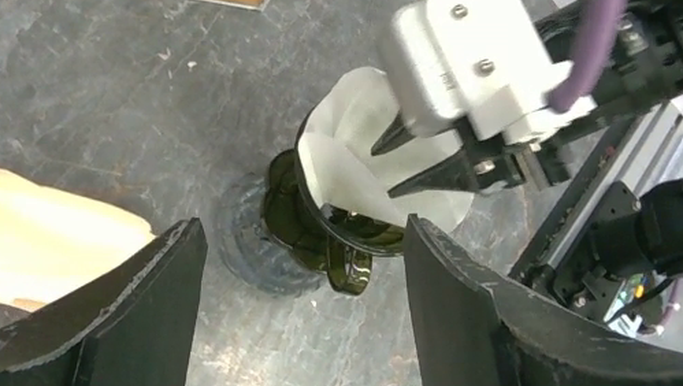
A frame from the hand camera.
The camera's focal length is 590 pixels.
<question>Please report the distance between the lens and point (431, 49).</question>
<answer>190 millimeters.</answer>
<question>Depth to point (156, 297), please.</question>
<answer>The depth is 101 millimeters.</answer>
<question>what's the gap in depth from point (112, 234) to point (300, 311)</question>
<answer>By about 119 millimeters.</answer>
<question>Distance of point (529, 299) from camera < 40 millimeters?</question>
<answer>no</answer>
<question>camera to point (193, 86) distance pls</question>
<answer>509 millimeters, roughly.</answer>
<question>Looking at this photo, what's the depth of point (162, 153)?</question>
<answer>477 millimeters from the camera.</answer>
